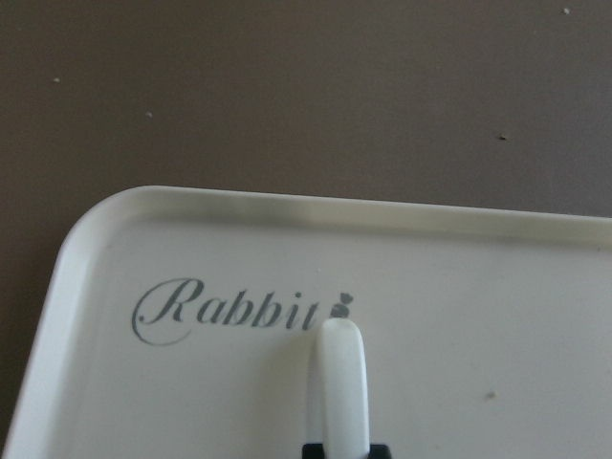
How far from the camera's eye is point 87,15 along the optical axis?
238 mm

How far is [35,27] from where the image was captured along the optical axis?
234 mm

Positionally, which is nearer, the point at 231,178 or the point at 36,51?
the point at 231,178

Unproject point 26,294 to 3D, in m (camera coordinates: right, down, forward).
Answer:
(-0.116, 0.027, 0.182)

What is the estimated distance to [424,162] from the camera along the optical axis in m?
0.210

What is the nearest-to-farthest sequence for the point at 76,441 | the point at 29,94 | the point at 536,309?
the point at 76,441 → the point at 536,309 → the point at 29,94

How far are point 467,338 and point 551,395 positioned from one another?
0.123 ft

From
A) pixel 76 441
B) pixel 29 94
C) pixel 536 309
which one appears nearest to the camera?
pixel 76 441

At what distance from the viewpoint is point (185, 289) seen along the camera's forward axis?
0.597 ft

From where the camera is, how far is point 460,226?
190 millimetres

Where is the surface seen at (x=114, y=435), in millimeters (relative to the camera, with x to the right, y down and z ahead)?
(-71, 76, 162)

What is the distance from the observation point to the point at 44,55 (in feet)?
0.745

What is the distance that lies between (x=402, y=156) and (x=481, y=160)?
0.038m

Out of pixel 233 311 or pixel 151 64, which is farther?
pixel 151 64

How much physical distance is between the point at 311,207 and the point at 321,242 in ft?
0.054

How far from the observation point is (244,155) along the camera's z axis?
0.685 ft

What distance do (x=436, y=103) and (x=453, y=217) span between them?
0.221ft

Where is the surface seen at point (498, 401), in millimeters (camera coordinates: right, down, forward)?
(74, 67, 170)

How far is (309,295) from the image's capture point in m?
0.183

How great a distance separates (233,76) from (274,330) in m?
0.130

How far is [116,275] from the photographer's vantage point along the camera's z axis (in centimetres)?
18.2

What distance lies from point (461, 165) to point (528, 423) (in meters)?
0.112
